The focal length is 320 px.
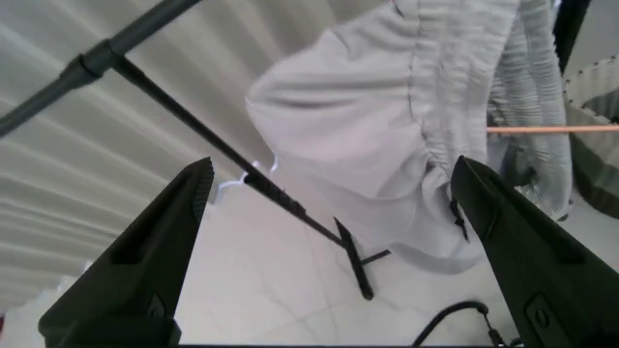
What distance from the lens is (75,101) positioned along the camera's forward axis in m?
1.11

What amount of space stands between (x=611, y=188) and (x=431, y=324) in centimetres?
67.7

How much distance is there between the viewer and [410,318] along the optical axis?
1118 millimetres

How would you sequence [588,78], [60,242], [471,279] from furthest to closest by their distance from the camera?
[60,242] → [471,279] → [588,78]

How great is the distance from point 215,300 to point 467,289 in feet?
3.64

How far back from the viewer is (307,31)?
1.15 m

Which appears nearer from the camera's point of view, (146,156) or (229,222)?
(146,156)

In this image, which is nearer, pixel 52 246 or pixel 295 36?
pixel 295 36

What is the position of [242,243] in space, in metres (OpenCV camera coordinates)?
(-0.323, 0.342, 1.576)

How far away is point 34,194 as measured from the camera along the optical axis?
1378 millimetres

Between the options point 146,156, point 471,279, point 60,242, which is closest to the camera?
point 471,279

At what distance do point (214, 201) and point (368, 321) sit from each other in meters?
1.03

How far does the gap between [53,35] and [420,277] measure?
145.0 centimetres

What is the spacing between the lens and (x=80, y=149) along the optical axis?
4.164ft

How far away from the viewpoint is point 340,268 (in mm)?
1310

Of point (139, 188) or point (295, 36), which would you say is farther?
point (139, 188)

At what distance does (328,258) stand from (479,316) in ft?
1.94

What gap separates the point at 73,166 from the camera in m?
1.32

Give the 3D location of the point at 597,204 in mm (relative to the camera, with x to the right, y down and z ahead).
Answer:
(933, 93, 985)

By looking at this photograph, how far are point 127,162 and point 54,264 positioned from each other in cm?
97.2

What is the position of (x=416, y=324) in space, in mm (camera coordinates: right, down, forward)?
(392, 530, 1102)

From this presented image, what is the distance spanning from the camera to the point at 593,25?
130.8cm

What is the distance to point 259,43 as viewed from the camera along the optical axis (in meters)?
1.14
